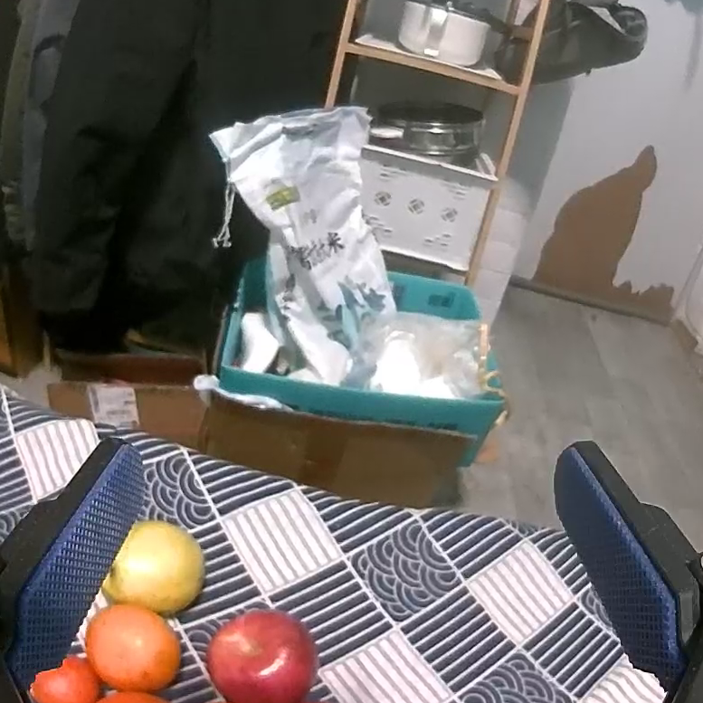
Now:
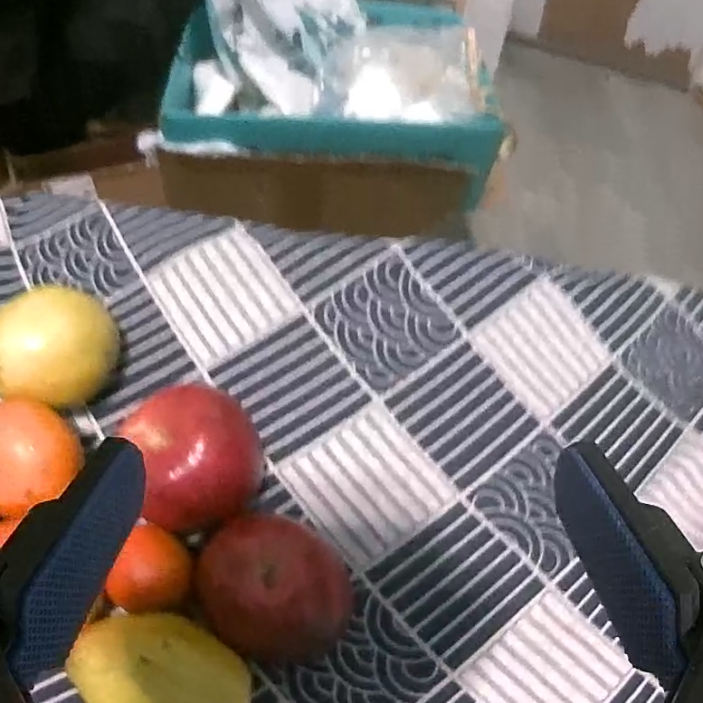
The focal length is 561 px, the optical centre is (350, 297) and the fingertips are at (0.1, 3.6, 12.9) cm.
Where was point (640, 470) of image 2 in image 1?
[587, 681]
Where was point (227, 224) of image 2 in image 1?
[287, 486]
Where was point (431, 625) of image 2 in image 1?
out of view
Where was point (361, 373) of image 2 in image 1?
[384, 607]
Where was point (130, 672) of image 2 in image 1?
out of view
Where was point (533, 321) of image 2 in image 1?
[515, 572]
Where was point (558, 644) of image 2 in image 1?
out of view
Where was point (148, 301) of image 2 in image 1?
[223, 538]
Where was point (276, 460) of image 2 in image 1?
[321, 666]
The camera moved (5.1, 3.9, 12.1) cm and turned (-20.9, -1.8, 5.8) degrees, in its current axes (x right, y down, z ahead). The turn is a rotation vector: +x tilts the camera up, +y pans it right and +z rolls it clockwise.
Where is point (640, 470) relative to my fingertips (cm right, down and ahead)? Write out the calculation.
In image 1: (587, 681)
Lens distortion: too large to triangulate
Depth by eye ≈ 30.3 cm
Right of the camera ≈ 18.0 cm
Down from the camera ≈ 10.8 cm
Offset = (right, down, depth) - fingertips = (18.0, 10.8, 30.3) - (0.1, 3.6, 12.9) = (17.9, 7.2, 17.4) cm
Between the fingers? no
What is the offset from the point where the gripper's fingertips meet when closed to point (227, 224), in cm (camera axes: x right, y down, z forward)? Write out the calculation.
In image 1: (287, 486)
Lens distortion: small
With the camera's turn undone = (287, 486) rotated by (20.9, 1.8, -5.8) degrees = (316, 279)
Disparity in x = 316 - 227 = 89 px
Pixels from centre = 316 - 350 = -34 px
Depth = (focal length · move right - pixels from centre · move ahead) / disparity = (561 · 5.1 - (-34) · 12.1) / 89 = (2861.1 - (-411.4)) / 89 = 3272.5 / 89 = 36.8 cm
Right of the camera ≈ -8.3 cm
Down from the camera ≈ -4.9 cm
Offset = (right, down, depth) - fingertips = (-8.3, -4.9, 36.8) - (0.1, 3.6, 12.9) = (-8.4, -8.5, 23.9) cm
Between the fingers? no
